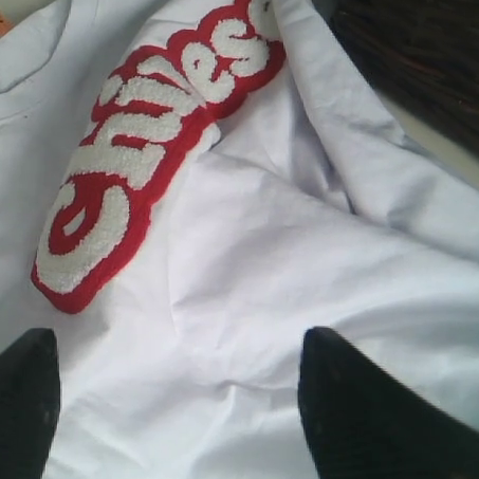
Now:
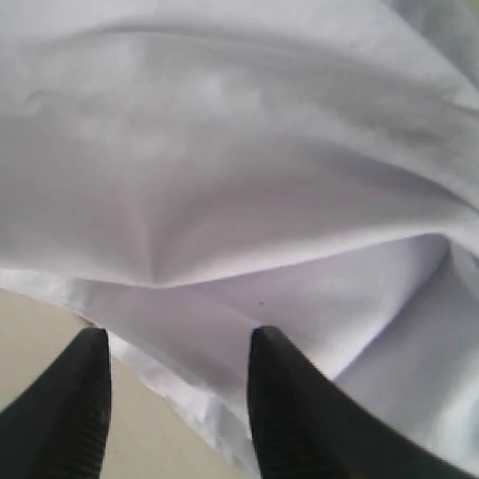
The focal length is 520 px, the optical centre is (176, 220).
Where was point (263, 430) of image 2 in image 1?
on the gripper
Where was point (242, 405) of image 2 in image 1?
[297, 413]
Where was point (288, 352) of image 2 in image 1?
on the gripper
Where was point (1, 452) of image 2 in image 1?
on the gripper
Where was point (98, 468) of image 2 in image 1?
on the gripper
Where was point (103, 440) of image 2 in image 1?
on the gripper
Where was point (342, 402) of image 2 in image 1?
on the gripper
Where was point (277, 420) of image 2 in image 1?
on the gripper
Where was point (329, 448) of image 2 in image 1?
on the gripper
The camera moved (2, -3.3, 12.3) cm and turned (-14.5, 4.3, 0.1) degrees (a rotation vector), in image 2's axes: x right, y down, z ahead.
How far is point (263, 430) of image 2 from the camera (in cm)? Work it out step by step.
In image 1: it moves with the camera, so can't triangulate
Depth by eye ≈ 10.4 cm
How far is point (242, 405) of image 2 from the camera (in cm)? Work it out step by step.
In image 1: (297, 413)
Lens distortion: small
Corrected for the turn = (297, 413) rotated by (14.5, -4.3, -0.1) degrees = (251, 272)
Parallax in y = 272 − 405 = -133 px
Pixels from centre = 272 − 220 = 52 px
Depth = (focal length × move down − pixels from centre × move ahead) ÷ parallax = (520 × (-3.3) − 52 × 12.3) ÷ (-133) = (-1716 − 639.6) ÷ (-133) = -2355.6 ÷ (-133) = 17.7 cm
